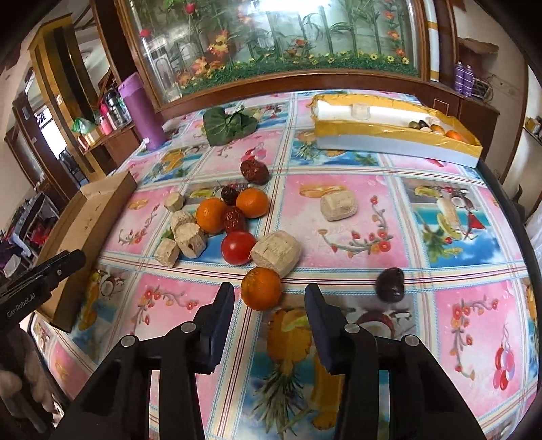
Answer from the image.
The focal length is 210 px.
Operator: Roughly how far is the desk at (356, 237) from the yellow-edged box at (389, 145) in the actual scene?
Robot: ~164 millimetres.
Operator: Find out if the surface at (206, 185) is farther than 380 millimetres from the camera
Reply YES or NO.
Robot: NO.
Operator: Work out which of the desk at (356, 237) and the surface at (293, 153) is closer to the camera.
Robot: The desk at (356, 237).
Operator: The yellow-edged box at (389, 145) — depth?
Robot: ~235 millimetres.
